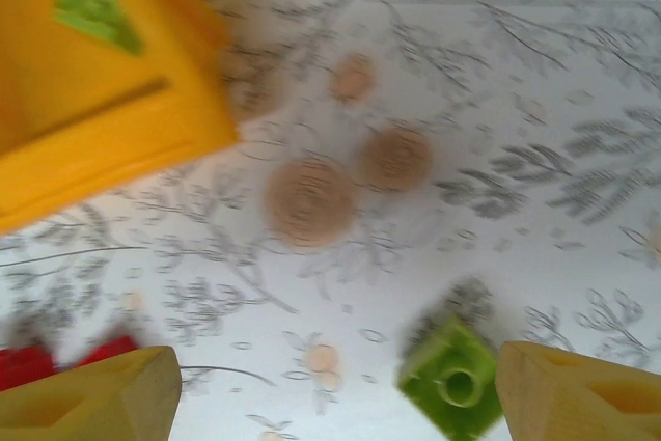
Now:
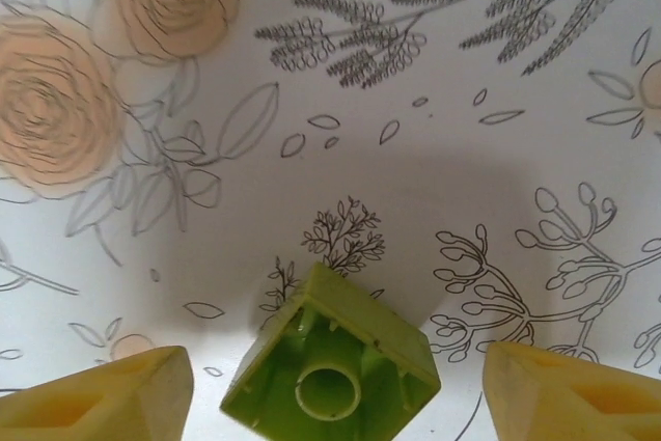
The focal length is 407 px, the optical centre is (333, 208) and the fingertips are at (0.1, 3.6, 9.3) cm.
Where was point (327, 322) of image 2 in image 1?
[465, 341]
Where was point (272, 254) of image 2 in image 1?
[422, 307]
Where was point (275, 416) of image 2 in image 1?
[426, 398]
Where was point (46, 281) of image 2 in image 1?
[280, 302]
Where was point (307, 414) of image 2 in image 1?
[445, 400]
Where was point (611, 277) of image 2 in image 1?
[640, 355]
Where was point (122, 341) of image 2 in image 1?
[317, 349]
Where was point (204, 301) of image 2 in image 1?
[376, 330]
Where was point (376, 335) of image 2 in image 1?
[491, 357]
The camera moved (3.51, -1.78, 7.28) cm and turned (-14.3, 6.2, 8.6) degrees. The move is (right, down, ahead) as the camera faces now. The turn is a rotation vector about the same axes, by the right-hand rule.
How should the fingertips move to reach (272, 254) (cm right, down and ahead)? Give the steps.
Same point in image 1: (422, 307)
Lens distortion: small
Without the rotation = (422, 307) rotated by (14.3, -6.2, -8.6) degrees = (381, 193)
Parallax in x = 381 − 272 = 109 px
Pixels from centre = 381 − 333 = 48 px
Depth = (focal length × move right − pixels from centre × move ahead) / parallax = (407 × 3.51 − 48 × 7.28) / 109 = (1428.57 − 349.44) / 109 = 1079.13 / 109 = 9.9 cm
Right of the camera = (x − centre x) × depth / focal length = (272 − 333) × 9.9 / 407 = -1.5 cm
Down from the camera = (y − centre y) × depth / focal length = (254 − 208) × 9.9 / 407 = 1.1 cm
From the fingertips = (right, down, depth) − fingertips = (-1.5, 1.1, 9.9) − (0.1, 3.6, 9.3) = (-1.6, -2.5, 0.6) cm
Between the fingers? no
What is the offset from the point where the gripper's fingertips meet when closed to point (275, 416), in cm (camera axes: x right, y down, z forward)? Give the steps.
Same point in image 1: (426, 398)
Lens distortion: small
Without the rotation = (426, 398) rotated by (14.3, -6.2, -8.6) degrees = (393, 272)
Parallax in y = 272 − 416 = -144 px
Pixels from centre = 272 − 208 = 64 px
Depth = (focal length × move down − pixels from centre × move ahead) / parallax = (407 × (-1.78) − 64 × 7.28) / (-144) = (-724.46 − 465.92) / (-144) = -1190.38 / (-144) = 8.3 cm
Right of the camera = (x − centre x) × depth / focal length = (275 − 333) × 8.3 / 407 = -1.2 cm
Down from the camera = (y − centre y) × depth / focal length = (416 − 208) × 8.3 / 407 = 4.2 cm
From the fingertips = (right, down, depth) − fingertips = (-1.2, 4.2, 8.3) − (0.1, 3.6, 9.3) = (-1.3, 0.6, -1.0) cm
Between the fingers? yes
